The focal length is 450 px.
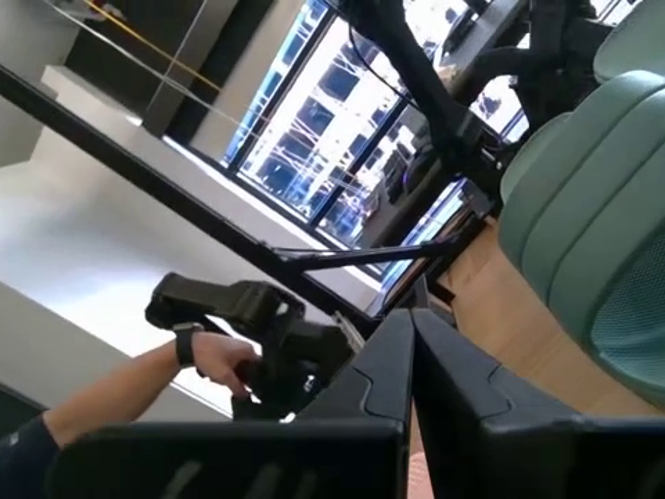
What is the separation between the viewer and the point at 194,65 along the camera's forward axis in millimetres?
3328

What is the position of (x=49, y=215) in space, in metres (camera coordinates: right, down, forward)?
(-1.835, -0.220, 3.084)

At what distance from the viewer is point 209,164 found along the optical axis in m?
3.641

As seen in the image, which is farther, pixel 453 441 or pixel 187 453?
pixel 453 441

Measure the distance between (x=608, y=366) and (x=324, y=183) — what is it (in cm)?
353.0

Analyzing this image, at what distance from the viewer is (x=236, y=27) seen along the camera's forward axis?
323.1 cm

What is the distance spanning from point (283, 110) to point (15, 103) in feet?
9.188

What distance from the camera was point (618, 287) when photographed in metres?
0.159

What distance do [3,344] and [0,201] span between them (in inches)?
36.42

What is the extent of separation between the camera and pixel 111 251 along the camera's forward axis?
10.094ft

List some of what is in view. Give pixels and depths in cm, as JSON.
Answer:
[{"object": "green slide", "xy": [653, 208], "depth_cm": 14.5}]

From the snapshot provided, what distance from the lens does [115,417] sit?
1.645ft

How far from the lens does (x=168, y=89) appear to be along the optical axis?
3.404 m

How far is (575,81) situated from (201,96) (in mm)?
3334

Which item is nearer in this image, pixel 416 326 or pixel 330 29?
pixel 416 326

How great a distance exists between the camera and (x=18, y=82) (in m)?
0.737

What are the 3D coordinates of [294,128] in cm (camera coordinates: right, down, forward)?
(-28.3, -92.4, 347.7)

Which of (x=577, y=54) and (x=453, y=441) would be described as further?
(x=577, y=54)
